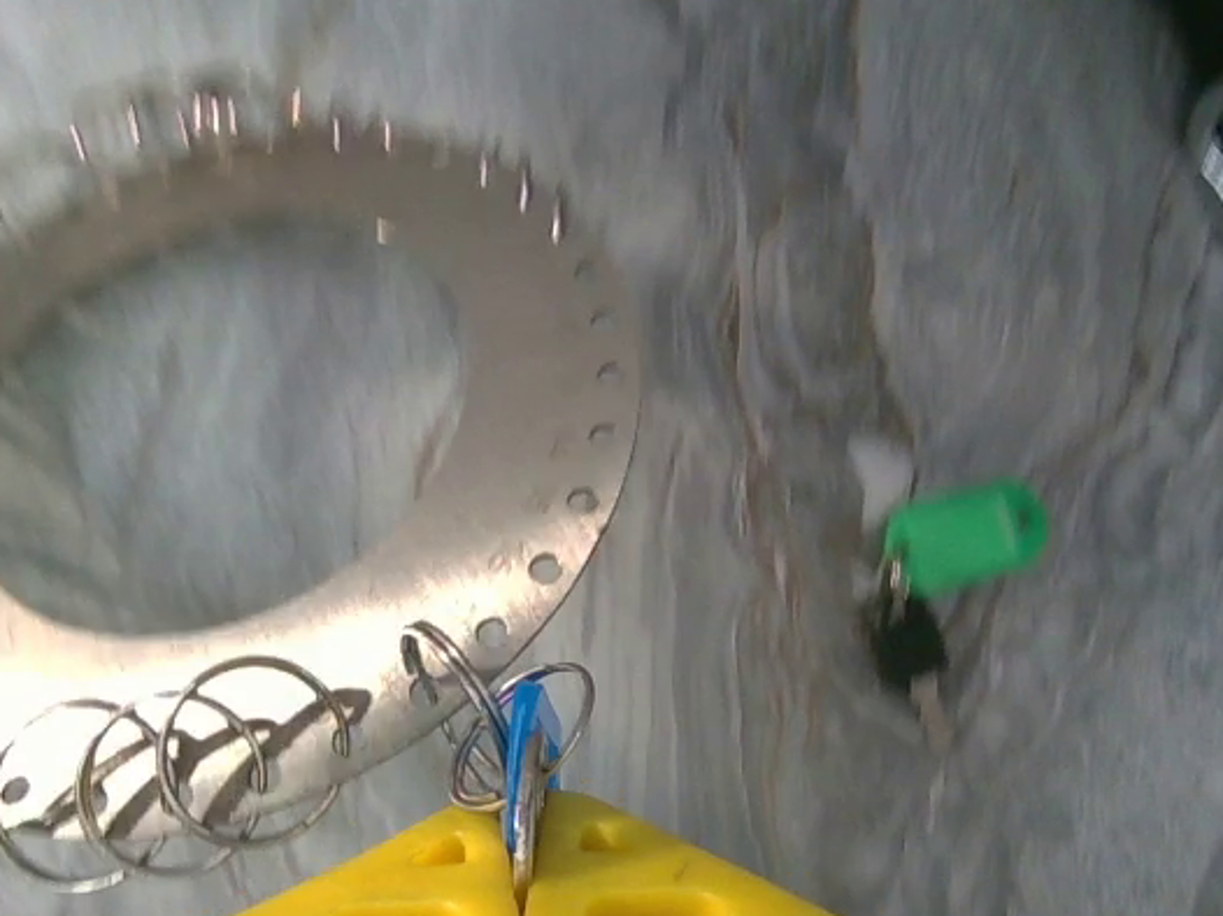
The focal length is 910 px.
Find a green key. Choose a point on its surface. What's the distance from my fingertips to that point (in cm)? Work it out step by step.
Where the fingertips would meet: pixel (520, 849), depth: about 9.3 cm
Green key: pixel (954, 540), depth: about 22.3 cm
Ahead = object depth - fingertip depth = 22.3 - 9.3 = 13.0 cm
Right of the fingertips: about 10.8 cm
Down from the fingertips: about -2.7 cm
Distance = sqrt(ahead^2 + right^2 + down^2) = sqrt(13.0^2 + 10.8^2 + (-2.7)^2) = 17.1 cm
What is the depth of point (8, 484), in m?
0.176
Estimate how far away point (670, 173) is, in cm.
22.0
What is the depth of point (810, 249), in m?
0.227
